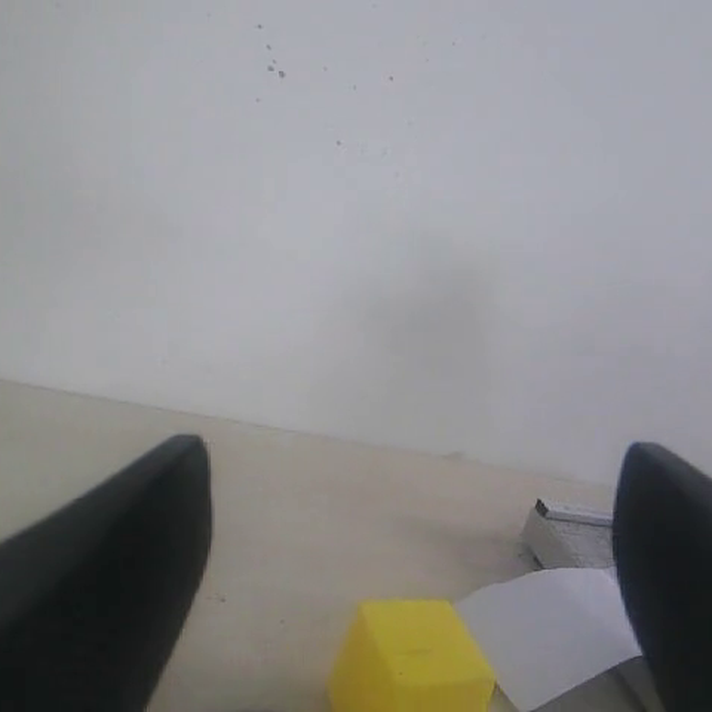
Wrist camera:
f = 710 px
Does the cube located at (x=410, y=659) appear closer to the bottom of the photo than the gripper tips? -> Yes.
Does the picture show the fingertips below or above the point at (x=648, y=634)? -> In the picture, the fingertips are above the point at (x=648, y=634).
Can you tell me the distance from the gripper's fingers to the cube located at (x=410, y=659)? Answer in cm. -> 29 centimetres, roughly.
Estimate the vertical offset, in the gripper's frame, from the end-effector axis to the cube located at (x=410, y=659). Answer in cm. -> The up/down move of the end effector in its own frame that lines it up with the cube located at (x=410, y=659) is 22 centimetres down.
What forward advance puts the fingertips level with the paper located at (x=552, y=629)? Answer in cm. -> It's 29 centimetres.
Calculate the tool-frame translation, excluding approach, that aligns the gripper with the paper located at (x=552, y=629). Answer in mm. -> The gripper should go 98 millimetres to the right and 304 millimetres down.
